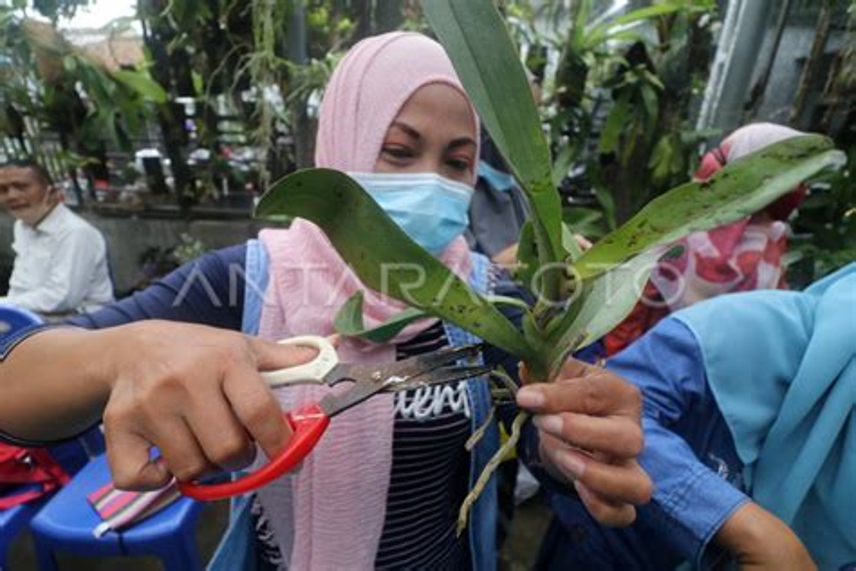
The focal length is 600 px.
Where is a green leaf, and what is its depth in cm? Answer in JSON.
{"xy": [712, 201], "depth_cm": 33.7}
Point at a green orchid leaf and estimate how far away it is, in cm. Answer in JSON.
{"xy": [387, 252], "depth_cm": 36.2}
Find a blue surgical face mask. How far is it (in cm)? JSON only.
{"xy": [421, 205], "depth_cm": 55.7}
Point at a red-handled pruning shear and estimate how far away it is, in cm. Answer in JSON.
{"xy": [338, 402], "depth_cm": 36.5}
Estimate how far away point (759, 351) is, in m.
0.502
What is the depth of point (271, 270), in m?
0.569
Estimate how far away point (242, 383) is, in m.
0.325
